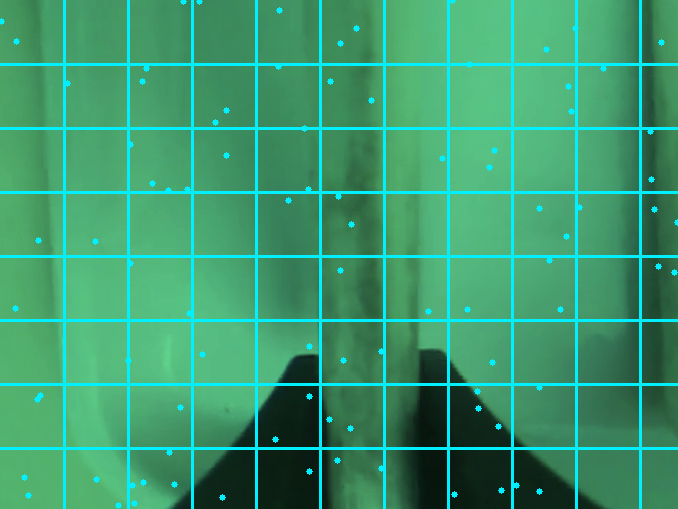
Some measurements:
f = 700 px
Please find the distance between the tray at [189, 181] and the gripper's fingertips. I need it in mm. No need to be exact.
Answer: 50
